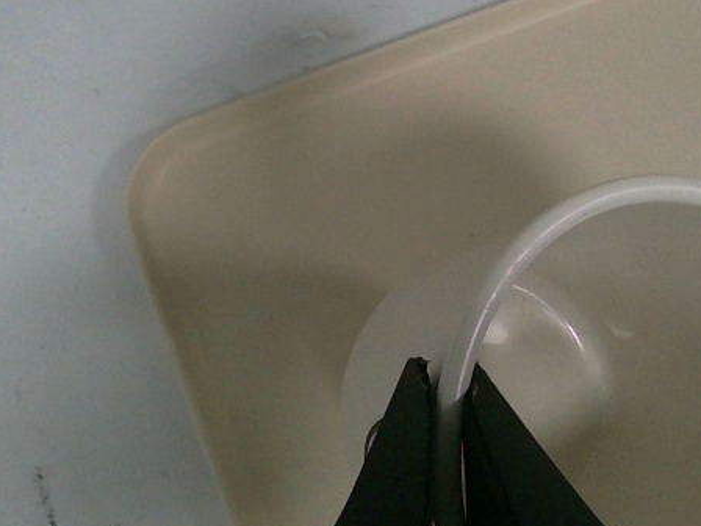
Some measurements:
estimated 3D distance, point x=111, y=36 to point x=697, y=115 (cm) = 24.5
point x=55, y=392 compared to point x=135, y=35, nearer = point x=55, y=392
point x=180, y=378 depth value (cm) = 21.9
lens-to-point x=111, y=36 distance (cm) = 25.6
